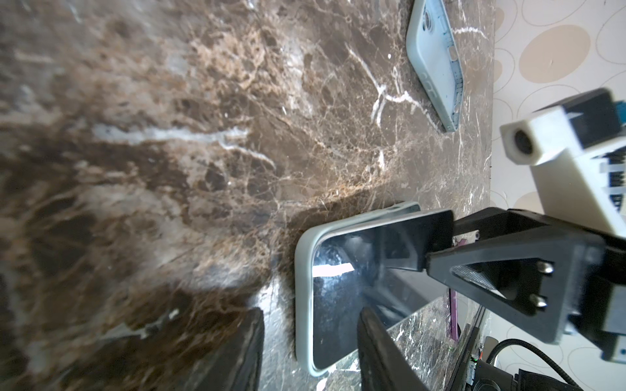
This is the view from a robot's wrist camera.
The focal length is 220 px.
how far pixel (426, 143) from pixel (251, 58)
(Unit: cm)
20.5
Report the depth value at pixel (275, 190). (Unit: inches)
4.1
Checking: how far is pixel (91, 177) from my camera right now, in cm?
6.2
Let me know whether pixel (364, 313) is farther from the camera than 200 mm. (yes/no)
no
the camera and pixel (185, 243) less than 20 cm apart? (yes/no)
yes
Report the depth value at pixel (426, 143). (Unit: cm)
23.4
